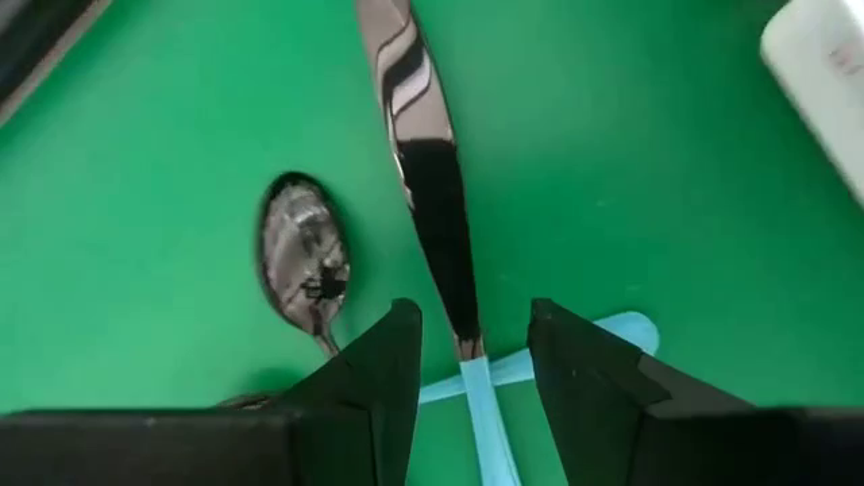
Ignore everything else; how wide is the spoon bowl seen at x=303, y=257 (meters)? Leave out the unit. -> 0.030
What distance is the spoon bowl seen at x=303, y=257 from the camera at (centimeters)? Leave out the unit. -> 14.2
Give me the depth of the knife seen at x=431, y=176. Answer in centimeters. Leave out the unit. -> 13.7
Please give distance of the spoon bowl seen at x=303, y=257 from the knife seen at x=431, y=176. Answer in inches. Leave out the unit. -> 1.9
